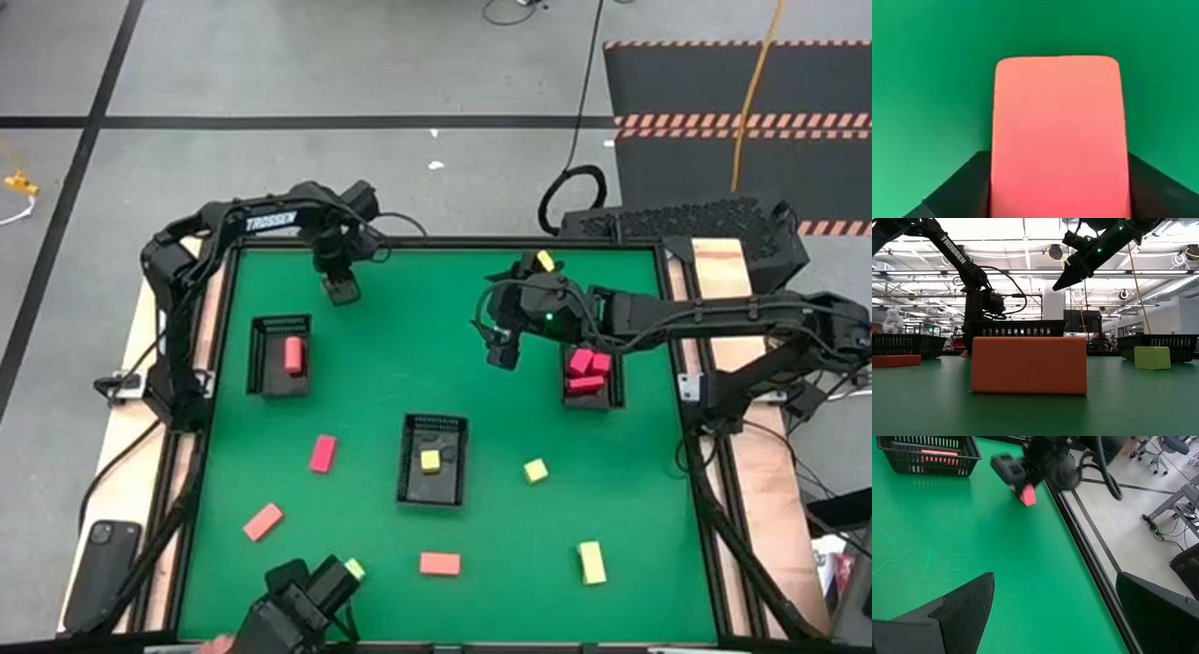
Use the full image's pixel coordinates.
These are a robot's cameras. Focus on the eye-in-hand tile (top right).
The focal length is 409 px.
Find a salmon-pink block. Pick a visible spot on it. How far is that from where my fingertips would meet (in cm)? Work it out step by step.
Where the fingertips would meet: pixel (1060, 171), depth ~ 11.0 cm
Salmon-pink block: pixel (1057, 152), depth ~ 8.9 cm
Forward = object depth - fingertip depth = 8.9 - 11.0 = -2.1 cm
Right of the fingertips ~ -0.2 cm
Down from the fingertips ~ -0.7 cm
Total distance = sqrt(forward**2 + right**2 + down**2) = sqrt((-2.1)**2 + (-0.2)**2 + (-0.7)**2) = 2.2 cm
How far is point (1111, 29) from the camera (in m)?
0.10
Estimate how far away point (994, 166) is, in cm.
8.9
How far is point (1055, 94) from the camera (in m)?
0.09
